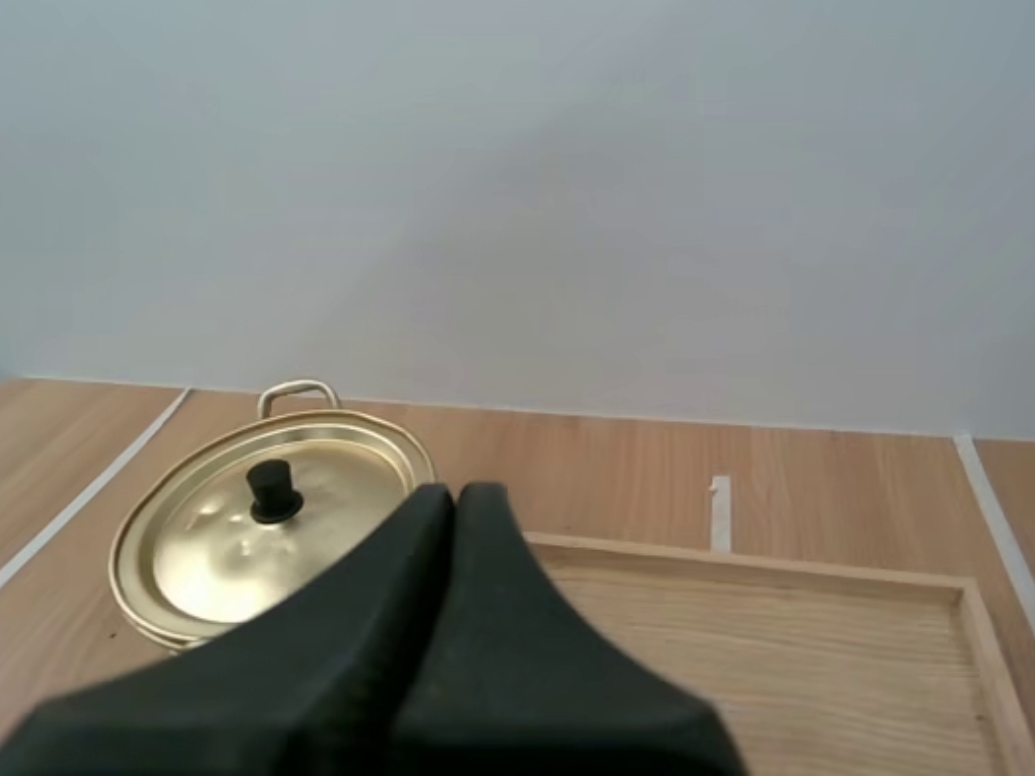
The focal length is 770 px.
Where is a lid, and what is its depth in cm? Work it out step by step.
Position in the image: (270, 505)
Edge pixels: (130, 619), (370, 418)
Span in the image = √((370 - 130)² + (619 - 418)²) = 313 px
Real span ≈ 16.4 cm
Depth = focal length × real span / span in the image = 770 × 16.4 / 313 = 40.3 cm
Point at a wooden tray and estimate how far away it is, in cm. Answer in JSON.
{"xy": [839, 668], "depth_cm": 37.3}
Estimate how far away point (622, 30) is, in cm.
43.8
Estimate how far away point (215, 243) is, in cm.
57.8
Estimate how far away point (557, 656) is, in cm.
6.6
